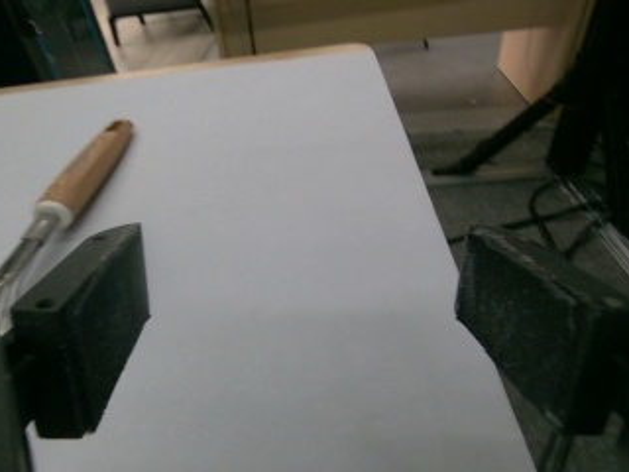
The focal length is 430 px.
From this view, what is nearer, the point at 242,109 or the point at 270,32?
the point at 242,109

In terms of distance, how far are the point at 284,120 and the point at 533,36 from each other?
5.833 feet

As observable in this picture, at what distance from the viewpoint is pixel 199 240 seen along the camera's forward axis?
20.3cm

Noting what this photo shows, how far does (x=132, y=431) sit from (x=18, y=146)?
284mm

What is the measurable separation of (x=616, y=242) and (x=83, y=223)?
1.33 m

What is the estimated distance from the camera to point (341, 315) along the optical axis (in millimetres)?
161

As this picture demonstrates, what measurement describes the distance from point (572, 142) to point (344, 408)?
145.6 cm

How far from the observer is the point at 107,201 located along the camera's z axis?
0.24m

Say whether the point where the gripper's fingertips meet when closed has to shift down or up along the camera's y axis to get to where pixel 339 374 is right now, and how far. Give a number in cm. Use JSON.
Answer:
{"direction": "down", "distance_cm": 4.0}

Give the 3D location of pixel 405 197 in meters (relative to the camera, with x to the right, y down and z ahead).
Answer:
(0.043, -0.018, 0.210)

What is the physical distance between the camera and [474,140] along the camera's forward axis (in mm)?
1629

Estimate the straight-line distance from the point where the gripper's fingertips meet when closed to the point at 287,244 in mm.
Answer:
82

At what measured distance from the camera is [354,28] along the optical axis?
1478 millimetres

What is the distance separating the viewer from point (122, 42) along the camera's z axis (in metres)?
3.23

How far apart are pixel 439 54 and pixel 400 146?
7.618 ft

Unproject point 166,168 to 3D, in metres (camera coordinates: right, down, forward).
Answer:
(-0.093, -0.042, 0.259)

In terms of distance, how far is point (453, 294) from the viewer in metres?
0.16

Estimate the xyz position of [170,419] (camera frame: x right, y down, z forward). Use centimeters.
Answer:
(-4.7, 6.0, 13.6)

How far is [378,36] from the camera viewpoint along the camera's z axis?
1.49 meters

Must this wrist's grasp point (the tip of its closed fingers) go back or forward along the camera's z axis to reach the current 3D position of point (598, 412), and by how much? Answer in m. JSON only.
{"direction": "back", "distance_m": 0.036}

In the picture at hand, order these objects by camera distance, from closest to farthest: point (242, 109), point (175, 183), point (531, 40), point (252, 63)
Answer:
point (175, 183) < point (242, 109) < point (252, 63) < point (531, 40)

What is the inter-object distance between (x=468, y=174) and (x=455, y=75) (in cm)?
83.5

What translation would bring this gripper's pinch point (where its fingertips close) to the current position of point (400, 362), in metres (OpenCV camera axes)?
(0.029, 0.036, 0.032)

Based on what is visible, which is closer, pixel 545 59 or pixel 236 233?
pixel 236 233

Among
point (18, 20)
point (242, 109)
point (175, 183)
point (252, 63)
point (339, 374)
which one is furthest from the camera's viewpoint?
point (18, 20)

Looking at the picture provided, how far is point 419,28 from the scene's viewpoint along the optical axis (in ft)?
4.84

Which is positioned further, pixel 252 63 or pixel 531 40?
pixel 531 40
